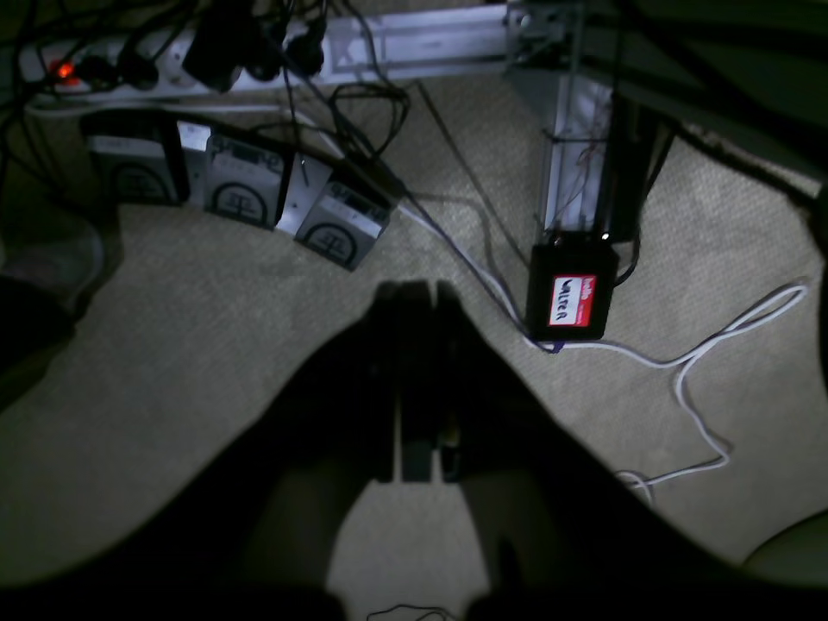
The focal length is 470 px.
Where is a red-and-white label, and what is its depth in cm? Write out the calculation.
Pixel: (574, 287)
Edge pixels: (569, 326), (575, 275)
Apparent span = √((575 − 569)² + (326 − 275)²) = 51 px
True span ≈ 6.9 cm
Depth = focal length × true span / apparent span = 470 × 6.9 / 51 = 63.6 cm
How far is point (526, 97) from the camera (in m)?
0.51
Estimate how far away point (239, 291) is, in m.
0.74
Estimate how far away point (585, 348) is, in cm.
79.0
